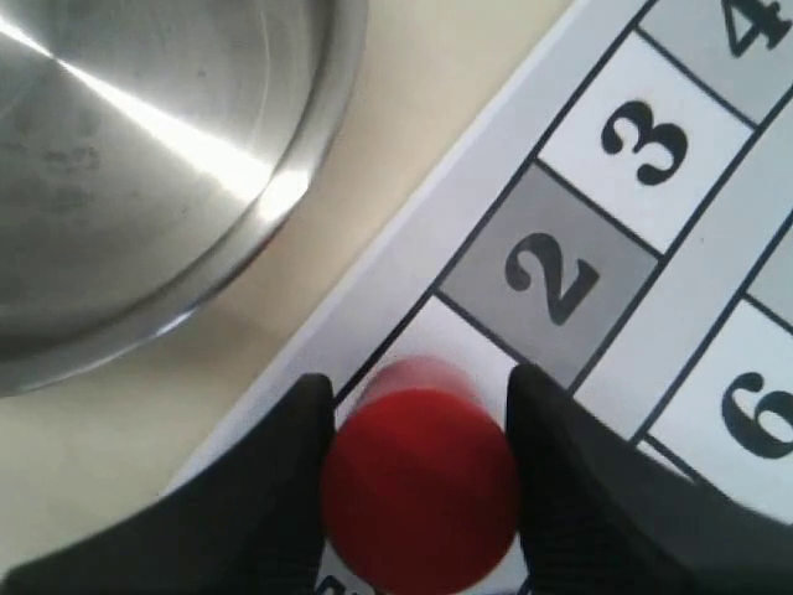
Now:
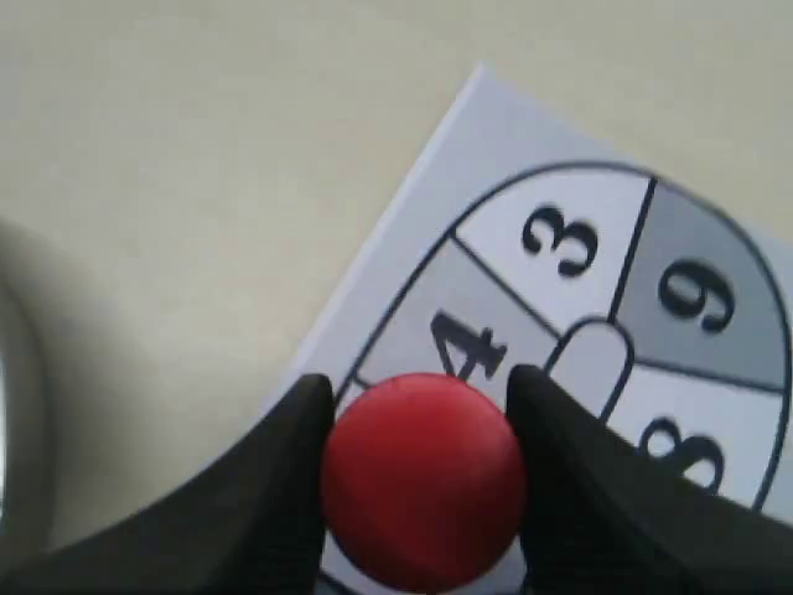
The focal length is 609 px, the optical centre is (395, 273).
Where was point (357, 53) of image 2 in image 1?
out of view
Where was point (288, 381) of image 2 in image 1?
[562, 27]
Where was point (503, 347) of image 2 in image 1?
[790, 24]
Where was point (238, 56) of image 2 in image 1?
out of view
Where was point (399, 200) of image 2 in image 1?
out of view
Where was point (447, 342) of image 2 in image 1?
[734, 10]
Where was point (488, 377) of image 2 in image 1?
[771, 51]
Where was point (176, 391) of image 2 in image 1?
[448, 23]
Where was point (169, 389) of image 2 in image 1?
[441, 20]
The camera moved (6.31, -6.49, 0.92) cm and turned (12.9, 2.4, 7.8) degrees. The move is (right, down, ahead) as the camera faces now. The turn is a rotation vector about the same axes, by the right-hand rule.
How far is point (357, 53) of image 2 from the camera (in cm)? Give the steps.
Same point in image 1: out of view, so can't triangulate
Depth by eye ≈ 20.4 cm
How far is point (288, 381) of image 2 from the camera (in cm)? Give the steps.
Same point in image 1: (562, 27)
Lens distortion: small
Corrected for the turn = (562, 27) rotated by (-12.9, -2.4, -7.8) degrees = (502, 160)
Shift in y = 160 − 381 = -221 px
Pixels from centre = 160 − 273 = -113 px
Depth = (focal length × move down − pixels from centre × move ahead) ÷ shift = (609 × (-6.49) − (-113) × 0.92) ÷ (-221) = (-3952.41 − (-103.96)) ÷ (-221) = -3848.45 ÷ (-221) = 17.4 cm
